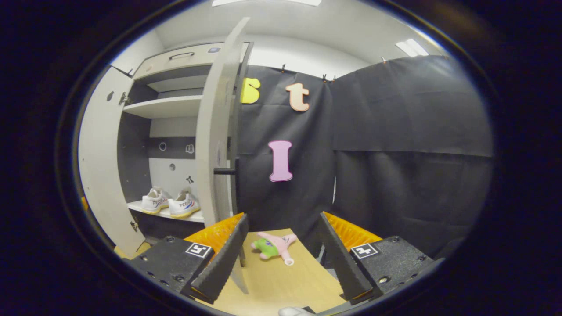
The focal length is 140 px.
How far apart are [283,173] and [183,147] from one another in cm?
67.8

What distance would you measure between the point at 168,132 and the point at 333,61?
160.3 cm

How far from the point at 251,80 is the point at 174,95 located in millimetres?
583

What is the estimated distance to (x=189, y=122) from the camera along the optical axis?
550mm

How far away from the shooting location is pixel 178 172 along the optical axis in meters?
0.56

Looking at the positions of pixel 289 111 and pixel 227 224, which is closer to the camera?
pixel 227 224

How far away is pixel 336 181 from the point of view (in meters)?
1.03

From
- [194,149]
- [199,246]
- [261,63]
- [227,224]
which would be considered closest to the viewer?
[199,246]

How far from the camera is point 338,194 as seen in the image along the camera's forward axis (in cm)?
101.4

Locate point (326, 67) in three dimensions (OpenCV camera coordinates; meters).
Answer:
(0.426, -1.032, 1.024)

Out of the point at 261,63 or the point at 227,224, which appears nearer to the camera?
the point at 227,224

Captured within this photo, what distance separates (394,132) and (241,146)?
37.40 inches

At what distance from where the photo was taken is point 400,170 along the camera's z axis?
0.56 m

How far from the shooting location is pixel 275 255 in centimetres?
58.2

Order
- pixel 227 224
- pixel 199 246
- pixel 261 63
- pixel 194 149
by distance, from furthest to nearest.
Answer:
1. pixel 261 63
2. pixel 194 149
3. pixel 227 224
4. pixel 199 246

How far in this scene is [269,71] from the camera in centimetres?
90.1

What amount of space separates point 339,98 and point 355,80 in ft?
0.75

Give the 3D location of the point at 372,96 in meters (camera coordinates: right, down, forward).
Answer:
(0.560, -0.455, 0.654)

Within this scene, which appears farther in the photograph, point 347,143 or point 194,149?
point 347,143

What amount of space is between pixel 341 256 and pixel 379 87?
3.116 feet

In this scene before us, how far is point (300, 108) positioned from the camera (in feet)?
3.20

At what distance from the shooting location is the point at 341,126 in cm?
94.5

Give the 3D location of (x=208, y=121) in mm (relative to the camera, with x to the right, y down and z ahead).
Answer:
(-77, -47, 128)
